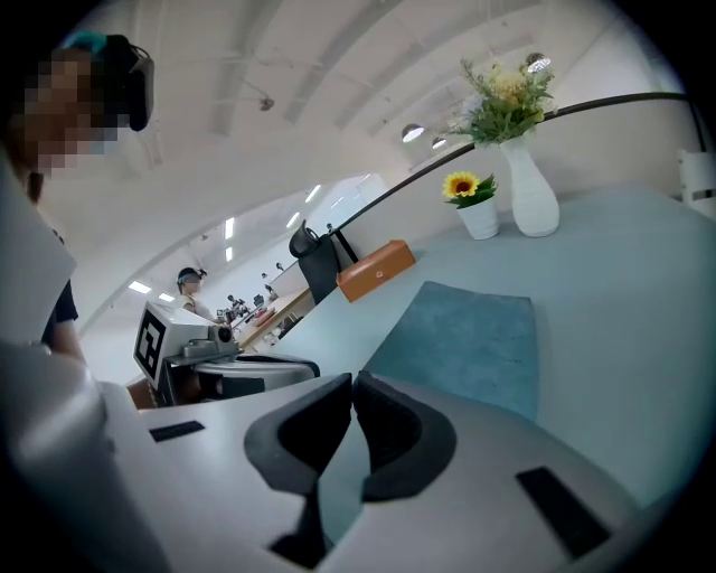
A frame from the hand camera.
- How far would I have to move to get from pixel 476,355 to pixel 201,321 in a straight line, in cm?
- They're about 32.0 centimeters apart.
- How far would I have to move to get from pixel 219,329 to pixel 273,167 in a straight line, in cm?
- They're about 332.8 centimeters apart.
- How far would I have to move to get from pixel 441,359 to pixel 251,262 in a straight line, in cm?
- They're about 540.8 centimeters apart.
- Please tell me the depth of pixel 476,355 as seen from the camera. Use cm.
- It's roughly 15.5 centimeters from the lens.
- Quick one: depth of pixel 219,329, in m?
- 0.157 meters from the camera.
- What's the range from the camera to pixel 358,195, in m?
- Roughly 5.080 meters from the viewpoint.
